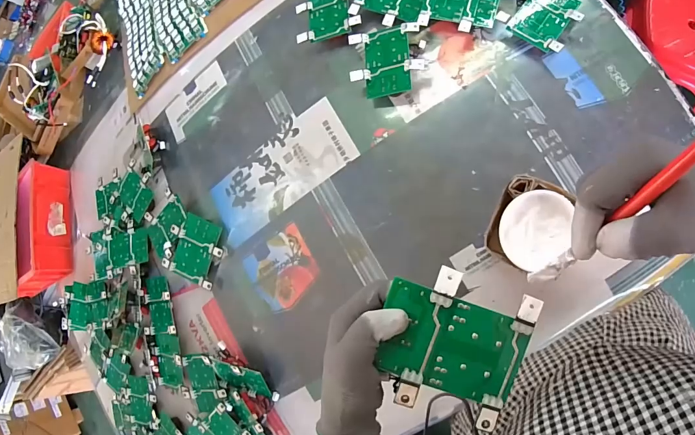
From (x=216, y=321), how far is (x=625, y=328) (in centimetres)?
65.5

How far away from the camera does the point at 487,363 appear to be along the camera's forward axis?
10.85 inches

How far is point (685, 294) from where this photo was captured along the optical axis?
1004 millimetres

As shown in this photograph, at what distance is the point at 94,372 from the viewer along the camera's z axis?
0.852 m

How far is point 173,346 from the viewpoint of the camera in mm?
719

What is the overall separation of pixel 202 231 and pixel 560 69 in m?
0.643

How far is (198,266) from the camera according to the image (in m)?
0.693

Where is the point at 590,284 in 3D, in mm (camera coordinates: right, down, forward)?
(327, 89, 464)

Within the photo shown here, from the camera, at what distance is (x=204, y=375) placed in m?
0.679

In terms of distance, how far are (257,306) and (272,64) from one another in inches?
16.76

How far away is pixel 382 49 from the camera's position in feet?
1.907

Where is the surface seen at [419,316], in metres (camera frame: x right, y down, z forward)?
(0.053, 0.074, 0.289)

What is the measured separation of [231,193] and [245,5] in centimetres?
38.4

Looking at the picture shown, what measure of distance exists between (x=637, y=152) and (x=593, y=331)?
11.32 inches

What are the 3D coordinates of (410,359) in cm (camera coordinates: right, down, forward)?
(4.6, 10.7, 28.7)

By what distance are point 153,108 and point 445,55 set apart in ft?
2.032

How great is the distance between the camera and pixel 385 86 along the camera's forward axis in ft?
1.885

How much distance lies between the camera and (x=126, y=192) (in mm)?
781
